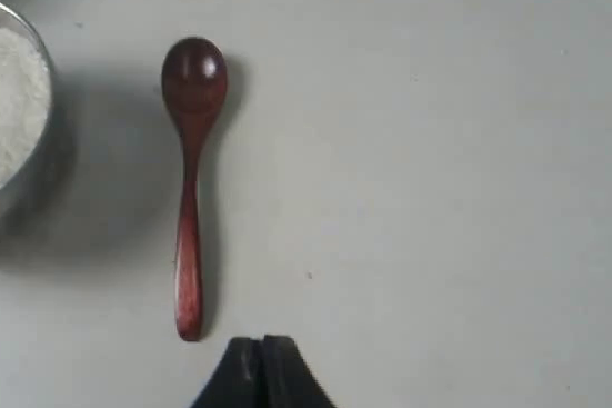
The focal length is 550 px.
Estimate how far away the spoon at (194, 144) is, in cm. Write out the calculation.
Physical span ≈ 17.8 cm
Edges: (194, 37), (194, 340)
Span in the image = 340 - 37 = 303 px
Distance from the camera = focal length × physical span / span in the image = 550 × 17.8 / 303 = 32.3 cm
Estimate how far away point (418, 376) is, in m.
0.28
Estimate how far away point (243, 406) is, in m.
0.09
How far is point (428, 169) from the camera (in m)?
0.32
